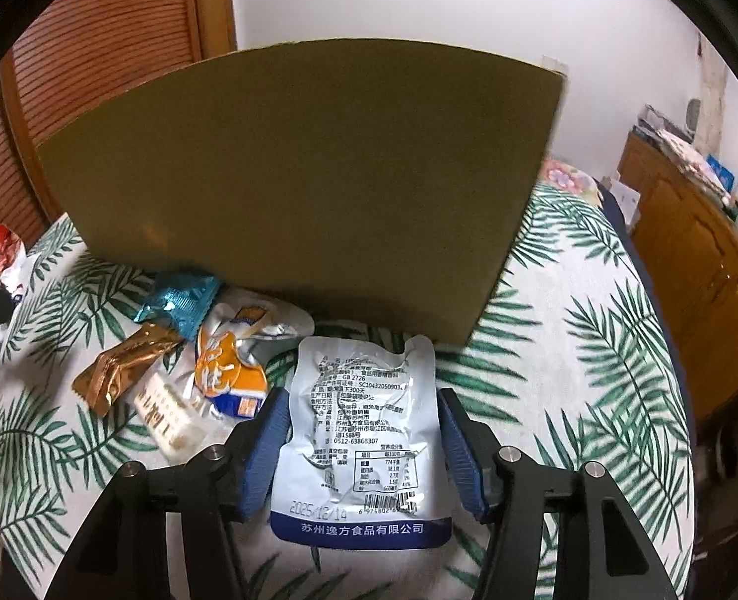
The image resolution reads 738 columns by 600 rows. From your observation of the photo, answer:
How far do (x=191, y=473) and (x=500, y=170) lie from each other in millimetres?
117

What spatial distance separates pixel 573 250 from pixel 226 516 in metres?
0.264

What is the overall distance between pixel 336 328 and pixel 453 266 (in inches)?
2.69

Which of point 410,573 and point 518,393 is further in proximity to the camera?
point 518,393

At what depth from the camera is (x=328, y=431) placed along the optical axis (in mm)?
101

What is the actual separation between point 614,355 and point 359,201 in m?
0.169

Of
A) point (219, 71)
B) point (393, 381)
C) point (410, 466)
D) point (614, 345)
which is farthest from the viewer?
point (614, 345)

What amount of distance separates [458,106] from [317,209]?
0.058 metres

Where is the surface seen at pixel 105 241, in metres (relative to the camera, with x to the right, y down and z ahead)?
(-0.192, -0.046, 0.159)

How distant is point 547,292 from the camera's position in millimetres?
170

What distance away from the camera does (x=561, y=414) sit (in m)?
0.119

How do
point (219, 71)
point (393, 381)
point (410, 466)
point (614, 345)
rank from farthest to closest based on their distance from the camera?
1. point (614, 345)
2. point (393, 381)
3. point (410, 466)
4. point (219, 71)

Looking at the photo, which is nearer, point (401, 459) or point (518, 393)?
point (401, 459)

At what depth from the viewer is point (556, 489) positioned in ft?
0.193

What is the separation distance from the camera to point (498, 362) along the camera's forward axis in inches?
5.43

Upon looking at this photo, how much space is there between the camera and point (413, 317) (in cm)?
13.5

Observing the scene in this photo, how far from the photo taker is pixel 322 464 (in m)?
0.094

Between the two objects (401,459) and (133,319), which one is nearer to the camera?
(401,459)

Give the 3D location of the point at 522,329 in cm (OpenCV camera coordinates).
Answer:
(8.4, 1.5, 15.1)

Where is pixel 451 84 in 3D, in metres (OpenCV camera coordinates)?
(0.020, -0.053, 0.060)

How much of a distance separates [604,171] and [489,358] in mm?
2175

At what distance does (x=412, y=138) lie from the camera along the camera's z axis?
0.074m

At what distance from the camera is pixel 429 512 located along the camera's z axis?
0.279 feet
